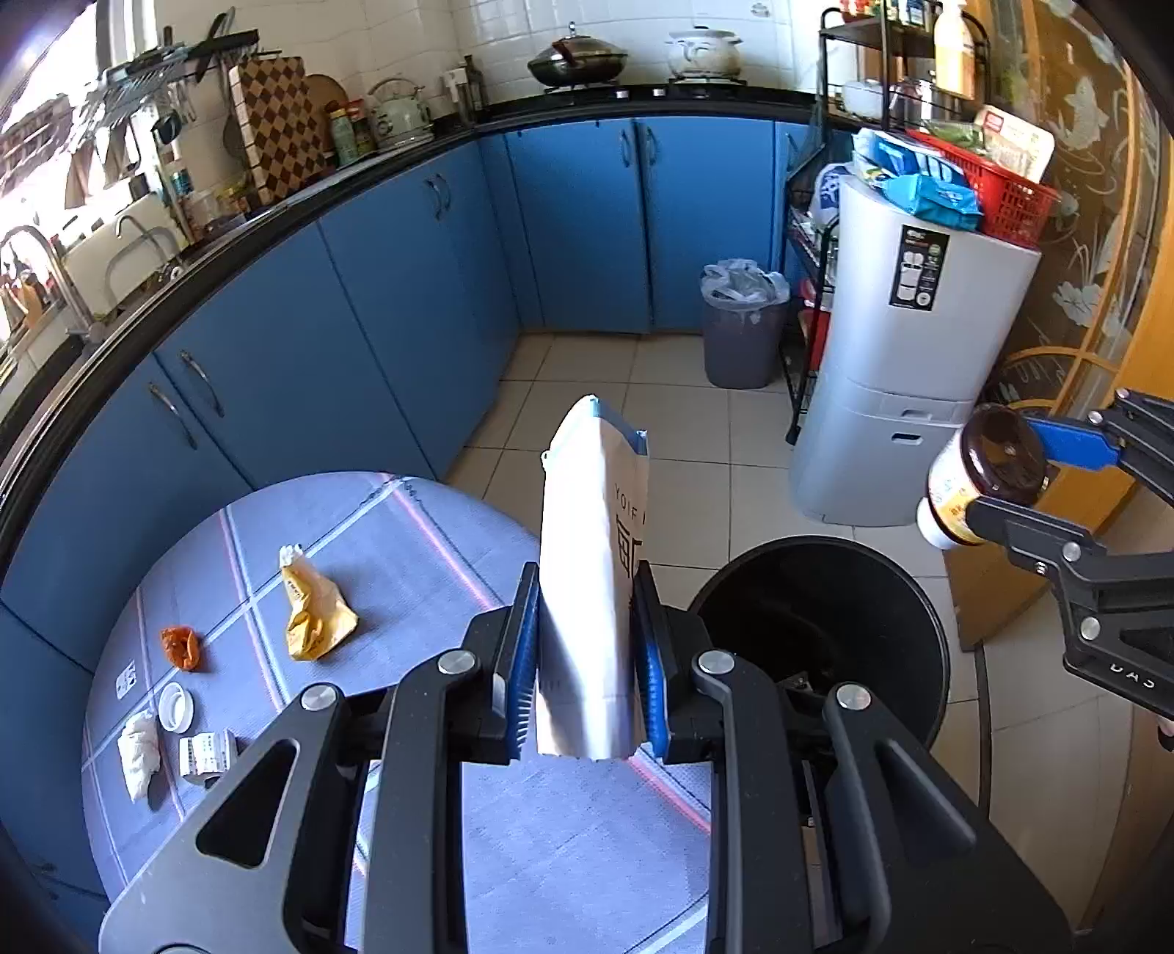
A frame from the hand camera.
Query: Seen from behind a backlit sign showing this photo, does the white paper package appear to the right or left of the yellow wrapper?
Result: left
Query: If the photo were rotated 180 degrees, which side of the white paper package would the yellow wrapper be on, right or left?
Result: right
